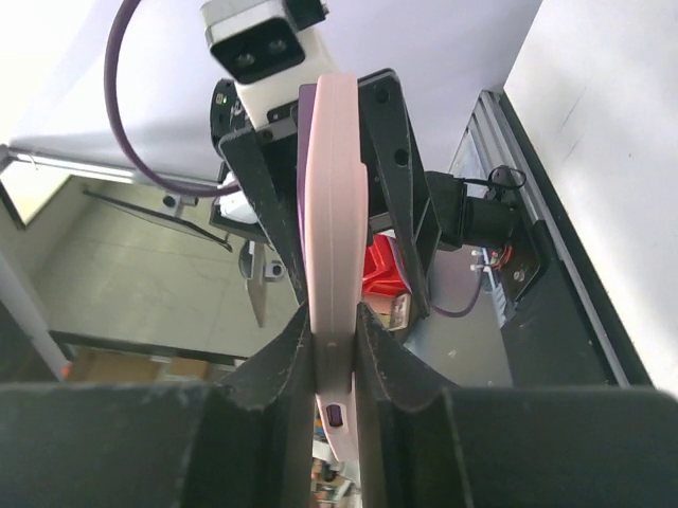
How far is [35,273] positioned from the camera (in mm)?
2973

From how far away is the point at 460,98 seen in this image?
2.426ft

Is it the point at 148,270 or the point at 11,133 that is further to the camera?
the point at 148,270

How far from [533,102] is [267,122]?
43.6 cm

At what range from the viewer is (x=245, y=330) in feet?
9.586

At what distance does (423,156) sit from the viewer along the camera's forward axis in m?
0.833

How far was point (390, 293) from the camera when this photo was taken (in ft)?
3.223

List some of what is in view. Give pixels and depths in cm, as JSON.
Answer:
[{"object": "pink case", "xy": [334, 191], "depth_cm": 8.8}]

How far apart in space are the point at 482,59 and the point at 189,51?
19.32 inches

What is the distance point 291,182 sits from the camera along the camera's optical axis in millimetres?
228

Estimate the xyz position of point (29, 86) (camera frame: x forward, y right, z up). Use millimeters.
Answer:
(758, -576, 321)

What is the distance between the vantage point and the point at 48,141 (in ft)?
2.784

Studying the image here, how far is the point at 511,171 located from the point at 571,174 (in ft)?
0.411

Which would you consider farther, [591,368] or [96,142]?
[96,142]

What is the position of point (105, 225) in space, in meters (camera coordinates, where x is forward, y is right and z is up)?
(3.458, -1.979, 0.282)

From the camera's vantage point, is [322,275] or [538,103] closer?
[322,275]

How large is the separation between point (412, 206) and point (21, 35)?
0.810m

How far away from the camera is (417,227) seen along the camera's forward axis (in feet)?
0.733
